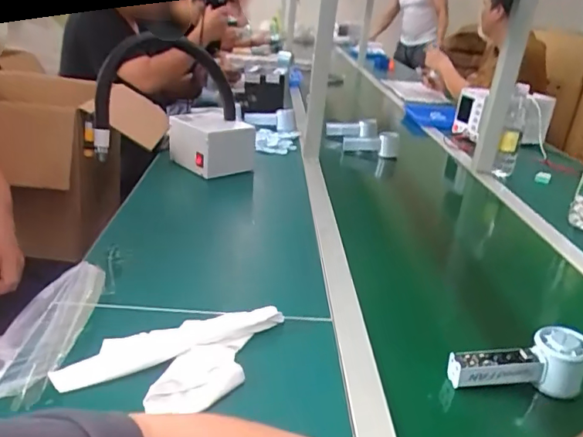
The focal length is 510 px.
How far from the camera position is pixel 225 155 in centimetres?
111.3

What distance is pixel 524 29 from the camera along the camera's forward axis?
1.22 m

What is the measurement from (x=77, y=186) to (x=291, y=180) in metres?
0.53

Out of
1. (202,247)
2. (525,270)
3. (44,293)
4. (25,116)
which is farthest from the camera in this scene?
(525,270)

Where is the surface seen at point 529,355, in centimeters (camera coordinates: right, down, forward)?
(26.3, 15.2, 57.4)

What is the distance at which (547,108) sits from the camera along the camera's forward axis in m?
1.69

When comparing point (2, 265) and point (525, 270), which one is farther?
point (525, 270)

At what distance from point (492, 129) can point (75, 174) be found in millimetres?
1034

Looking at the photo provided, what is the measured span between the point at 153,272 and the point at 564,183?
106.9 cm

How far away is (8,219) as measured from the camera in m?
0.89

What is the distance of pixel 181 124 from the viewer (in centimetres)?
109.4

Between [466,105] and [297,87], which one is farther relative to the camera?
[297,87]

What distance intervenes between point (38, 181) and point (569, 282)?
1109 mm

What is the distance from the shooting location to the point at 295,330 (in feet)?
2.08

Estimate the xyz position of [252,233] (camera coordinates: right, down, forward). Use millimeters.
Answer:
(-86, 33, 1141)

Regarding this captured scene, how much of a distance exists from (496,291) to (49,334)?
4.432ft

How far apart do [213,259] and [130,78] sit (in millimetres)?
715

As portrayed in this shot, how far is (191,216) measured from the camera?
117.8 cm

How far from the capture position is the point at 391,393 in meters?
1.88

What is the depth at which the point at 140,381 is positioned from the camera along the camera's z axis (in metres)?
0.51

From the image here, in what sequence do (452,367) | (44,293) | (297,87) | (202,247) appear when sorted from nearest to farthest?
(452,367)
(44,293)
(202,247)
(297,87)

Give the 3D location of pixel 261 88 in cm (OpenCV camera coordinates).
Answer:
(-10.6, -45.4, 179.0)

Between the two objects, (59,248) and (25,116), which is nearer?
(25,116)
